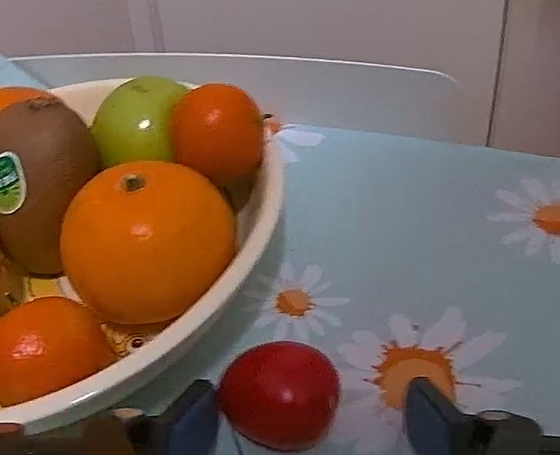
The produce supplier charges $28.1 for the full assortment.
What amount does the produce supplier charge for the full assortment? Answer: $28.1
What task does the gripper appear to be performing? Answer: Picking up or placing a red fruit
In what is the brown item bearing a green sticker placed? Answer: In a cream bowl
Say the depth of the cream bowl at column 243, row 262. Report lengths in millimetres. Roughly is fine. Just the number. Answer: 163
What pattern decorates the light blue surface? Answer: White daisies with orange centres
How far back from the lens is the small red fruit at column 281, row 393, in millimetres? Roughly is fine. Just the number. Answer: 143
